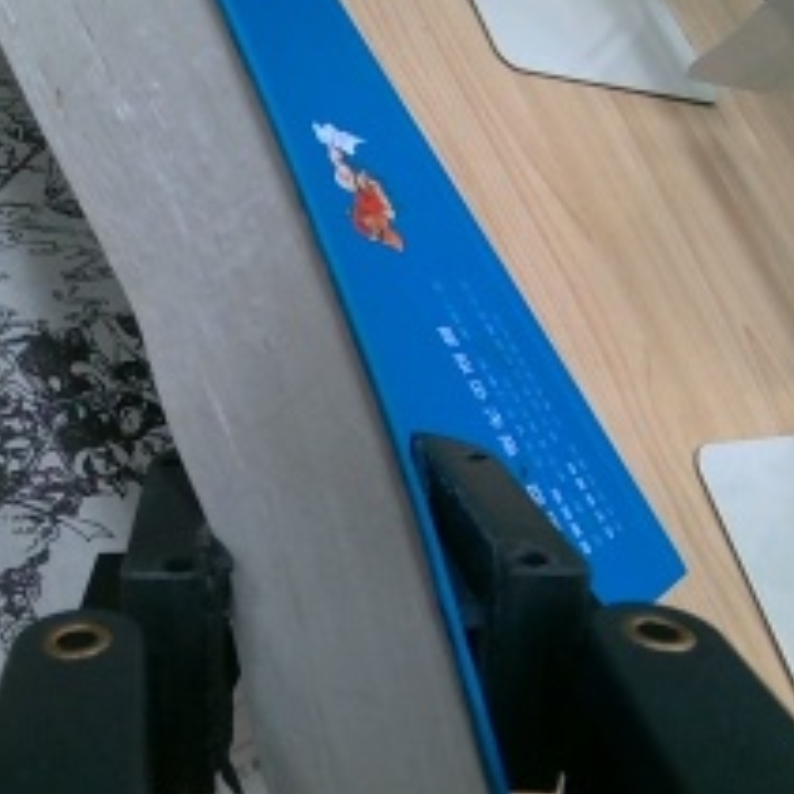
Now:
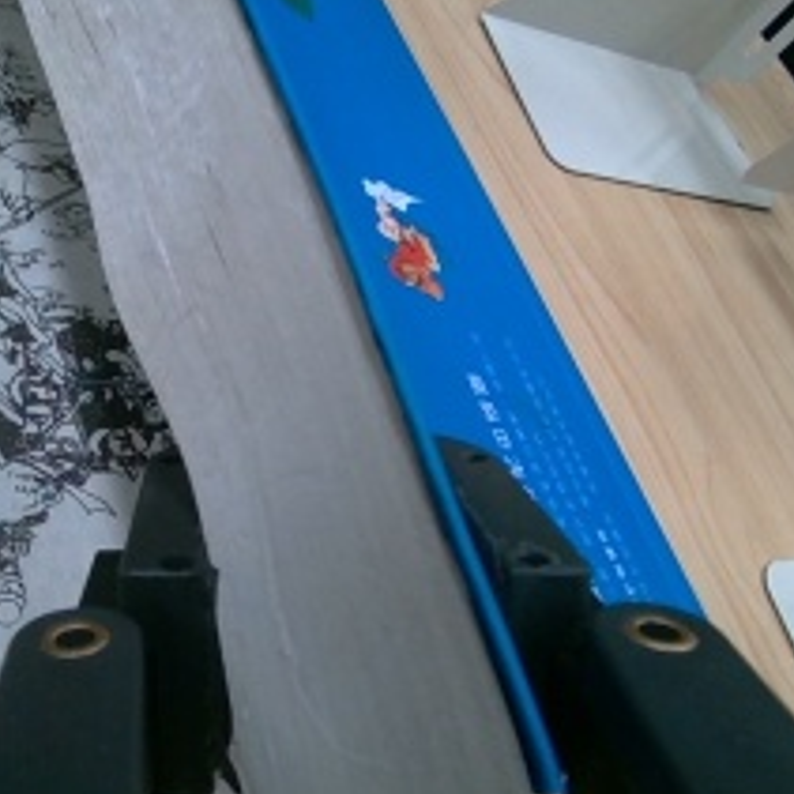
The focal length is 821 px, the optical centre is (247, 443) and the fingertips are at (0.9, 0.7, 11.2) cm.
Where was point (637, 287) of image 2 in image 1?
[583, 186]
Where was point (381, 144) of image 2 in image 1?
[327, 88]
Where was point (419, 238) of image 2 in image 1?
[372, 185]
